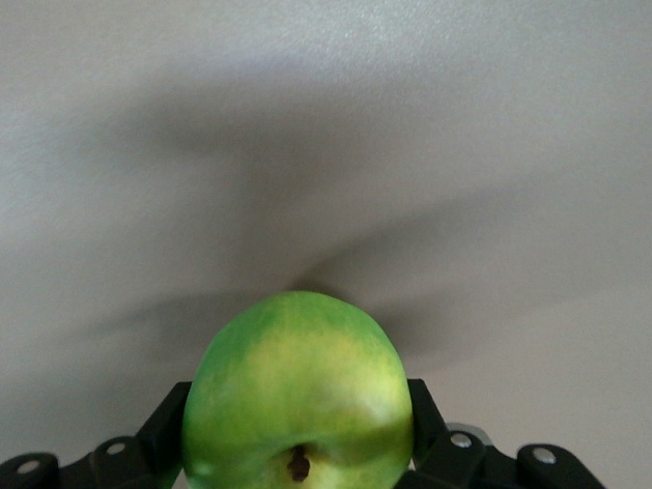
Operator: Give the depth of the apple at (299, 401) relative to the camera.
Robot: Approximately 0.111 meters.
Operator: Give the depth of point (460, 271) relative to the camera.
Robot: Approximately 0.183 meters.
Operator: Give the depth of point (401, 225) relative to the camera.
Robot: Approximately 0.173 meters.
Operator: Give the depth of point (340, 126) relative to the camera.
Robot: Approximately 0.157 meters.
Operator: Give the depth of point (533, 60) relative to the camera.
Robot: Approximately 0.149 meters.
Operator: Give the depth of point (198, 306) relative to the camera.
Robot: Approximately 0.185 meters.
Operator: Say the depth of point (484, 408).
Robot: Approximately 0.215 meters.
